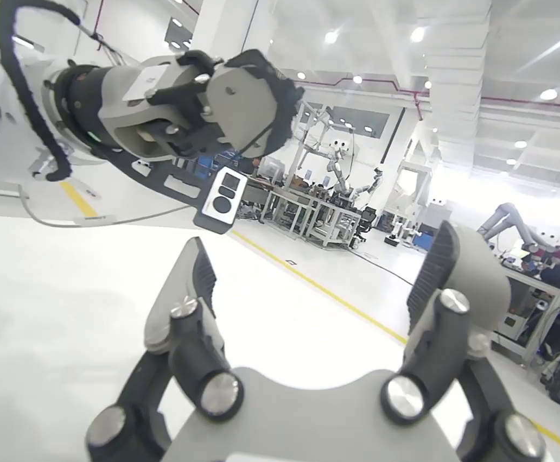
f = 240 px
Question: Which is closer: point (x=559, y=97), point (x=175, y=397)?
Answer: Point (x=175, y=397) is in front.

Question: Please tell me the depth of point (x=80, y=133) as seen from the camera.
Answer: Depth: 0.20 m.

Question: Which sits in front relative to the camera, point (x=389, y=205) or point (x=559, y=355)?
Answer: It's point (x=559, y=355).

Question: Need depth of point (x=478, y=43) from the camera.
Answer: Around 3.40 m.

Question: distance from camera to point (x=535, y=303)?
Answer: It's roughly 2.45 m from the lens.

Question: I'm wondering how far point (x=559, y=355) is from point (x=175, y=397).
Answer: Roughly 3.52 m.

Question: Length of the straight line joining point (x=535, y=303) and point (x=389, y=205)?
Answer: Best guess: 4.24 m.

